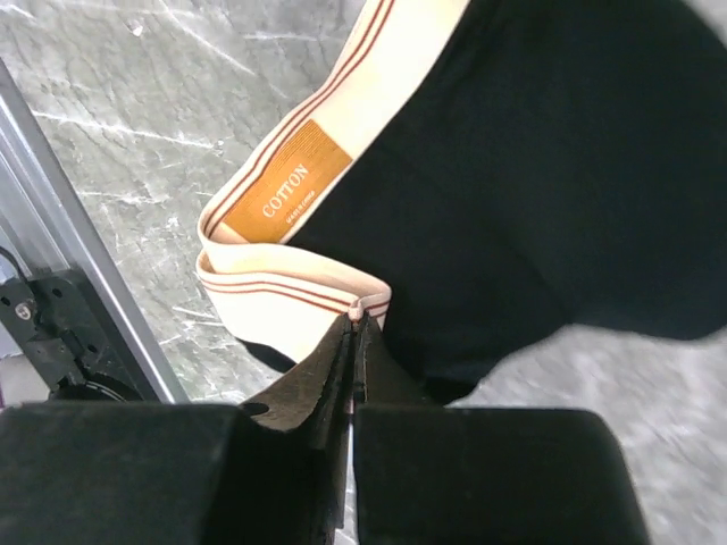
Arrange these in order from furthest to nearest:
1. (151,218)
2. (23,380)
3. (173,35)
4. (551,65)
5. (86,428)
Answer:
(23,380) > (151,218) > (173,35) > (551,65) > (86,428)

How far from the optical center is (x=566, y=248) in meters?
0.196

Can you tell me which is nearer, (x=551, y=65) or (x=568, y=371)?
(x=551, y=65)

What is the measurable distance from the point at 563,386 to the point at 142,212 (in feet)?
0.794

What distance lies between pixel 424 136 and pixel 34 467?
0.579 feet

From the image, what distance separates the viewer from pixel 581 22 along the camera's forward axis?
0.516 ft

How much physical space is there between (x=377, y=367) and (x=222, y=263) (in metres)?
0.102

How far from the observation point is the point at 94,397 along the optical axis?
0.270 m

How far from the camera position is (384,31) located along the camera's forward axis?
0.169 metres

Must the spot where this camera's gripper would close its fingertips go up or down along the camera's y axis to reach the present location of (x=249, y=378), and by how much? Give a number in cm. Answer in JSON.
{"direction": "down", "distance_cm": 4.9}

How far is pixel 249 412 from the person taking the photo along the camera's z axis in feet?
0.235

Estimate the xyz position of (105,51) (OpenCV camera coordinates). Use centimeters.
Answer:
(-11.8, -9.7, 19.5)

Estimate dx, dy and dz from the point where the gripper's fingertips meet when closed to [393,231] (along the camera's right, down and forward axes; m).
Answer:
(0.015, -0.036, 0.055)

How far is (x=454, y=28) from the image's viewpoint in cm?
16.5

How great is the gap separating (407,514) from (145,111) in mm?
225

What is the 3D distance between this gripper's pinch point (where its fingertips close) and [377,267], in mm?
65

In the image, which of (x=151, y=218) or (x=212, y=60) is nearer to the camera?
(x=212, y=60)

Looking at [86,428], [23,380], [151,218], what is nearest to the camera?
[86,428]

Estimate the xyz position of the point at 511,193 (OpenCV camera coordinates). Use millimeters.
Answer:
(60, -33, 191)

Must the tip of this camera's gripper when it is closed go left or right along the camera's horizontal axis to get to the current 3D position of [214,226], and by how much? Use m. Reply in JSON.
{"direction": "left", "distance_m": 0.060}

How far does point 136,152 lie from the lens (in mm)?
216

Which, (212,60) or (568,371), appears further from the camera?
(568,371)

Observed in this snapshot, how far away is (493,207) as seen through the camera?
0.643ft

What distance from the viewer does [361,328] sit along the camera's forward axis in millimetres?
130

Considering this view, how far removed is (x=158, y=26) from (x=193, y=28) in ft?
0.053

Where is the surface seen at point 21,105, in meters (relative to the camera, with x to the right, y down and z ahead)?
(-0.170, -0.080, 0.214)

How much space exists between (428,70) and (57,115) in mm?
179
